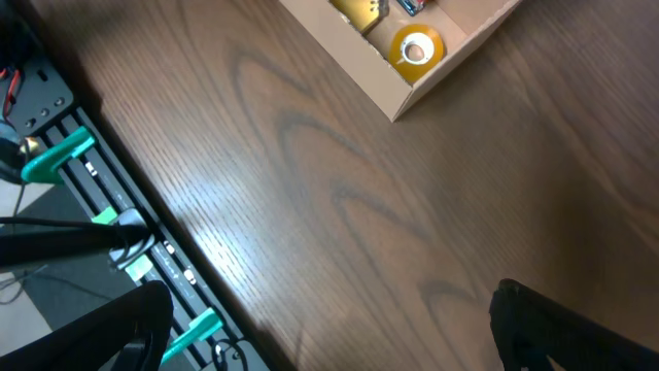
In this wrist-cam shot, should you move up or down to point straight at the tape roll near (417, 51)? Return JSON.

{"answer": "up"}

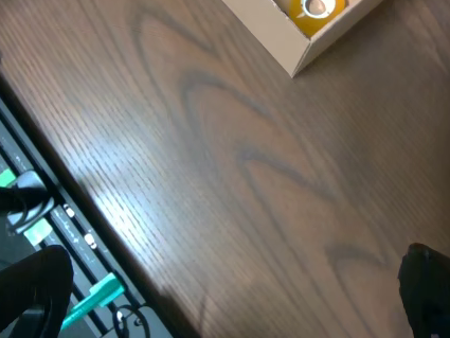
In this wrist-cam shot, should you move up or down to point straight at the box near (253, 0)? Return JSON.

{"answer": "up"}

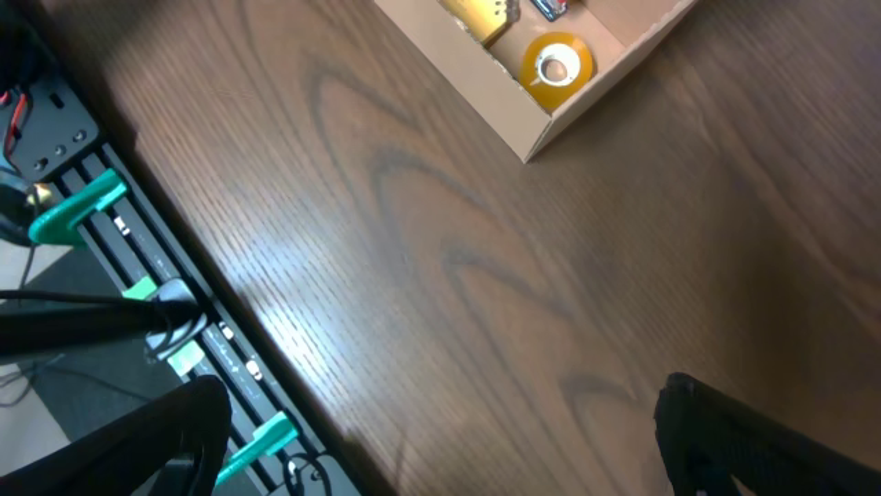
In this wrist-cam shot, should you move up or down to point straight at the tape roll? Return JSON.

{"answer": "up"}

